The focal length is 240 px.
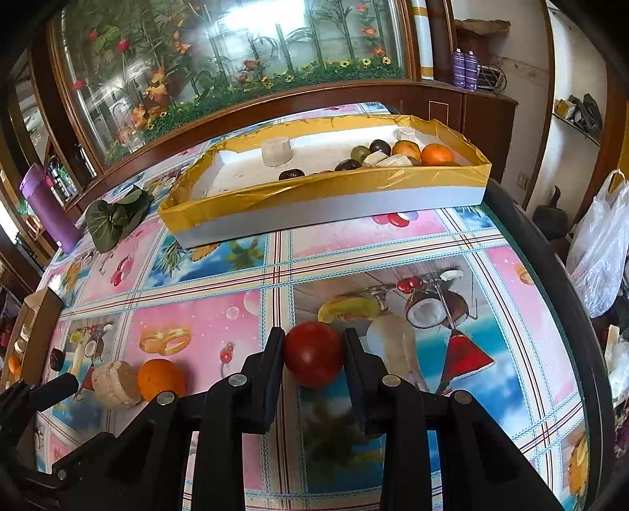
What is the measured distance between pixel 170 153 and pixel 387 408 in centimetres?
134.1

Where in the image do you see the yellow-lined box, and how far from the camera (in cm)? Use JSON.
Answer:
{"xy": [326, 208], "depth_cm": 18.0}

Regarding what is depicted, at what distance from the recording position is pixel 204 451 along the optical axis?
45mm

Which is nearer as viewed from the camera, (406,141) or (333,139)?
(406,141)

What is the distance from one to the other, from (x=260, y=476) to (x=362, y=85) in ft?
4.095

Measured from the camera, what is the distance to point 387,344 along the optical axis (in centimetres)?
12.4

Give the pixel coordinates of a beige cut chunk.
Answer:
(116, 383)

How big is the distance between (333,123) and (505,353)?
0.321 m

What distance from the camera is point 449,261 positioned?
0.149 m

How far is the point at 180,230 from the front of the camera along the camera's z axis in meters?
0.186

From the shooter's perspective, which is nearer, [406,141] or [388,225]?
[388,225]

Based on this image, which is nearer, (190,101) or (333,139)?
(333,139)

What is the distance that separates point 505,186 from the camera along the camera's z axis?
1.052m

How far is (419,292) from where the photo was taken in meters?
0.139

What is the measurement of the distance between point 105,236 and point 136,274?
0.137 m

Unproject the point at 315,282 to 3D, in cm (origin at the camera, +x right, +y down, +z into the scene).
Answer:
(0.3, 0.7, 15.9)

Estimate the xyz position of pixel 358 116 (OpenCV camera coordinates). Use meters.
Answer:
(0.067, -0.215, 0.281)

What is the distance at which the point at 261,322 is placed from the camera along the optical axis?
147 millimetres

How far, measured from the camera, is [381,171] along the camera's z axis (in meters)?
0.152

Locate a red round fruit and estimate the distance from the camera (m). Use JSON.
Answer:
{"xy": [313, 360], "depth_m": 0.103}

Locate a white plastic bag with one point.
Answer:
(601,251)
